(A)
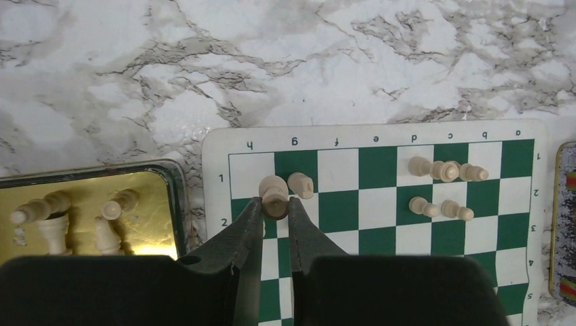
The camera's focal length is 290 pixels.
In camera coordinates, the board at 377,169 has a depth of 26.3 centimeters.
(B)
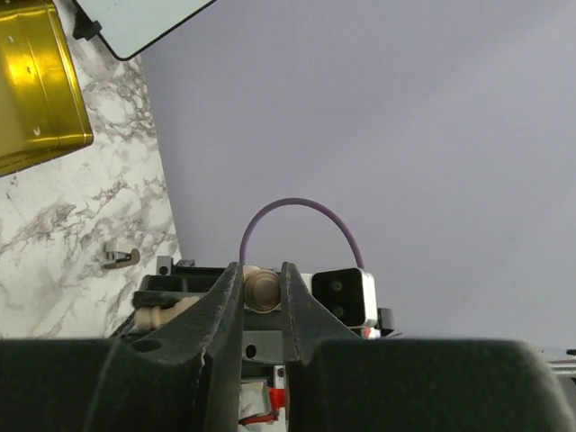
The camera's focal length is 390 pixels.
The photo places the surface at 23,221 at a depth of 44.3 centimeters.
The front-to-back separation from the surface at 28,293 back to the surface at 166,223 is 37.0 centimeters.
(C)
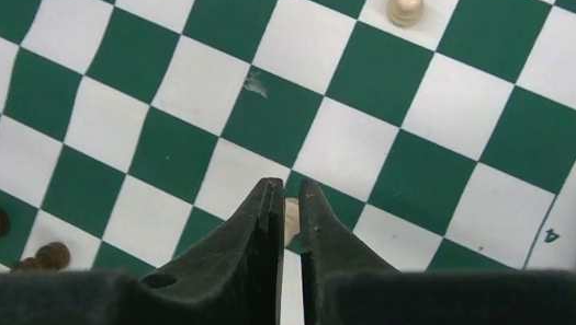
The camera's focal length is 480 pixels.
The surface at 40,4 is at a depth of 23.4 centimeters.
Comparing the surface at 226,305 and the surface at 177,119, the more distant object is the surface at 177,119.
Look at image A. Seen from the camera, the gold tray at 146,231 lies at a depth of 23.2 centimeters.
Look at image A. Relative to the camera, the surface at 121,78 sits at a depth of 22.1 centimeters.
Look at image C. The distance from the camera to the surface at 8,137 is 24.7 centimeters.
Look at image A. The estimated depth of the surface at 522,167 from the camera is 29.0 centimeters.
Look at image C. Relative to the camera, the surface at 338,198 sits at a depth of 22.0 centimeters.
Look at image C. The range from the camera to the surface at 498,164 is 20.6 centimeters.
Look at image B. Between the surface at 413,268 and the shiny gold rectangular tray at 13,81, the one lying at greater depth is the surface at 413,268.
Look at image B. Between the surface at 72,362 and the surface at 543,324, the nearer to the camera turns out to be the surface at 72,362.
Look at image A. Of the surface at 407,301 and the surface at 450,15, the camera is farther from the surface at 450,15.
